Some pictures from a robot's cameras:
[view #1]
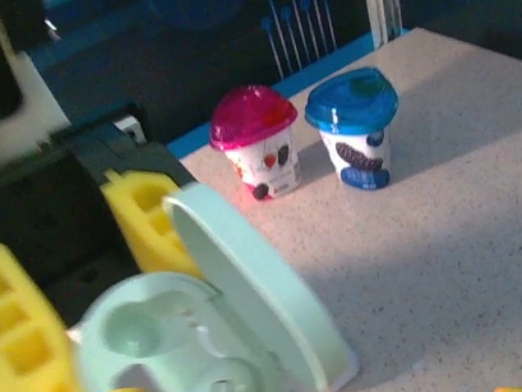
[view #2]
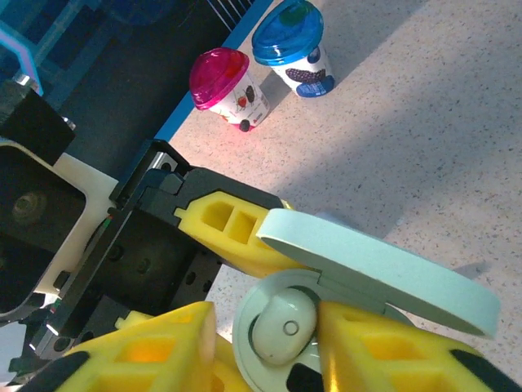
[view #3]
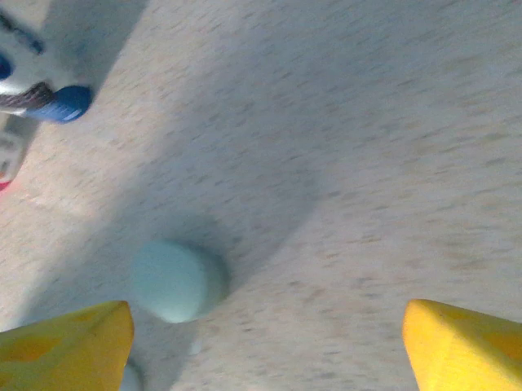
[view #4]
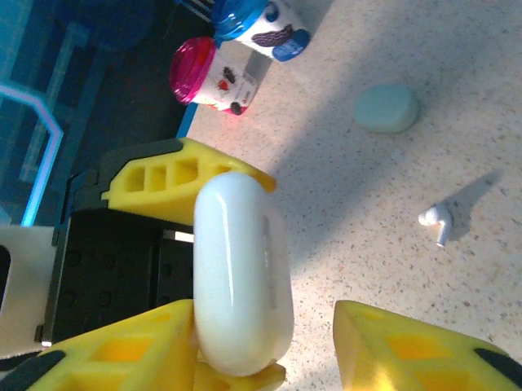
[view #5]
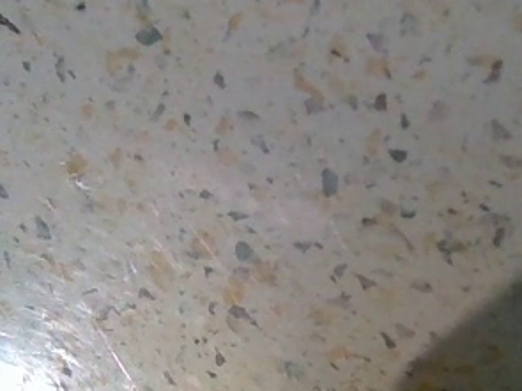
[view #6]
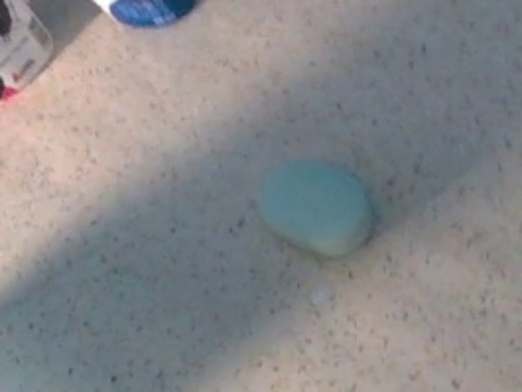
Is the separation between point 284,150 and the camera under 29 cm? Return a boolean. false
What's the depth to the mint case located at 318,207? about 38.2 cm
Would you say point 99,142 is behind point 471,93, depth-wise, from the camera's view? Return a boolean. true
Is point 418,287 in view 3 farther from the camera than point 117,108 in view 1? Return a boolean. false
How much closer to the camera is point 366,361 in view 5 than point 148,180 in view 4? 4.0 cm
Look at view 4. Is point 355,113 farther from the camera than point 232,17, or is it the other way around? point 232,17
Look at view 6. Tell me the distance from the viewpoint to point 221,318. about 40.5 cm
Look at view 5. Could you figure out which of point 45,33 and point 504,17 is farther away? point 45,33
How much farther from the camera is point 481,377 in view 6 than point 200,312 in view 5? 24.8 cm
